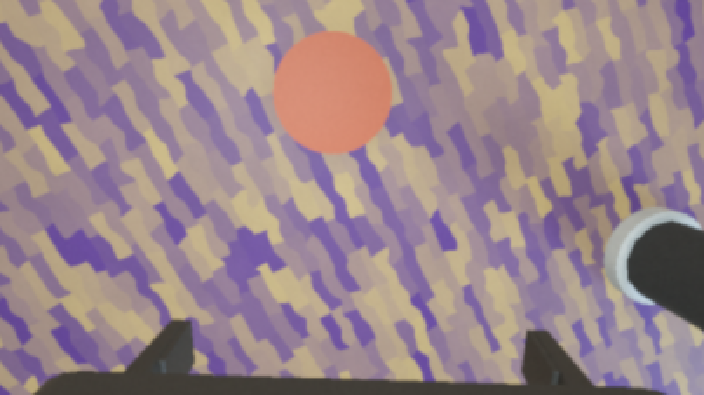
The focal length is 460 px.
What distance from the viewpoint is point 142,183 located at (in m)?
0.361

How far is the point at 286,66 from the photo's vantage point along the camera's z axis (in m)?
0.354

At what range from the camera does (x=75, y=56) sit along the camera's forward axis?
0.336 m

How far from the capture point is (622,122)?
40.7cm

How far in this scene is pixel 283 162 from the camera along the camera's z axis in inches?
14.68

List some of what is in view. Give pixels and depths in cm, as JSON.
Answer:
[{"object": "coaster", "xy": [331, 93], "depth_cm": 36.3}]

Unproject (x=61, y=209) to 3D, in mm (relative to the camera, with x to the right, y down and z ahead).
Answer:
(-224, 10, 357)

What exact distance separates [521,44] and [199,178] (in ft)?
0.923

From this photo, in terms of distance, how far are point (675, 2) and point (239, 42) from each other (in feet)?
1.177

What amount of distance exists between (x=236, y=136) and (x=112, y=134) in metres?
0.091

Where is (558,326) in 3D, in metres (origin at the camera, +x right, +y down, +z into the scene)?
(0.198, 0.125, 0.443)

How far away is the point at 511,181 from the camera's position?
404mm

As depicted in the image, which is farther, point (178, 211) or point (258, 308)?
point (258, 308)

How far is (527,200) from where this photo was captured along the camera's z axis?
410mm

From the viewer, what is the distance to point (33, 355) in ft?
1.242

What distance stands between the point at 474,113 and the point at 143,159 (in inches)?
10.52
